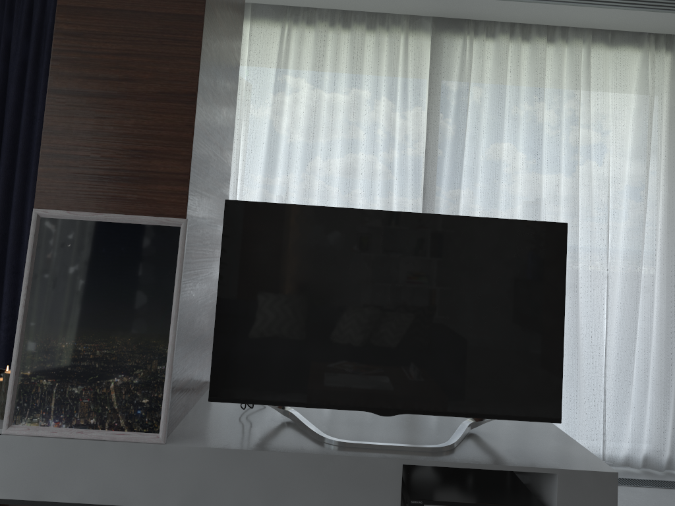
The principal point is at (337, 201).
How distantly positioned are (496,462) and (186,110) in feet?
4.97

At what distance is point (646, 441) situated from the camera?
3366 millimetres

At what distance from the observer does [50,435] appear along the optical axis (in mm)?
1791

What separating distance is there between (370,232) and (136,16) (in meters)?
1.09

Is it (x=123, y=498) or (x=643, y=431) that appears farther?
(x=643, y=431)

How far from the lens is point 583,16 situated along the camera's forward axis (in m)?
3.29

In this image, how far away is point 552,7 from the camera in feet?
10.5

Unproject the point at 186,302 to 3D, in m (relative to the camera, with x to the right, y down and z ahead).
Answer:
(-0.52, 0.35, 1.99)

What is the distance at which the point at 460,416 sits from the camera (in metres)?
2.02

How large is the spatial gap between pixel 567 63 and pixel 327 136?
153cm

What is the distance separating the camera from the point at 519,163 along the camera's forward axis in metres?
3.50

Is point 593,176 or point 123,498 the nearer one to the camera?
point 123,498

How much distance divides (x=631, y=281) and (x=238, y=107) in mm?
2523

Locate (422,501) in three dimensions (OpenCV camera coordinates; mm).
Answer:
(262, 931, 1802)

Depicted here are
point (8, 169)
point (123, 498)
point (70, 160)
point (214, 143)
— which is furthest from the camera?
point (8, 169)

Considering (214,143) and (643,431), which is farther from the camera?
(643,431)

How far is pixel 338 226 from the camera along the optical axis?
207 cm

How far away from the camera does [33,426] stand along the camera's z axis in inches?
71.0

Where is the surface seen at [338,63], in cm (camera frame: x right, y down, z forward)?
(1, -83, 352)

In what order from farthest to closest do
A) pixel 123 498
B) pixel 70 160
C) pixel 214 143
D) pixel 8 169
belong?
pixel 8 169 > pixel 214 143 > pixel 70 160 > pixel 123 498

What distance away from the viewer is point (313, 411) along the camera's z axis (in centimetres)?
228

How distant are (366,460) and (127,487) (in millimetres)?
738

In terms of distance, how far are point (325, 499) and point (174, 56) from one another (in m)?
1.50
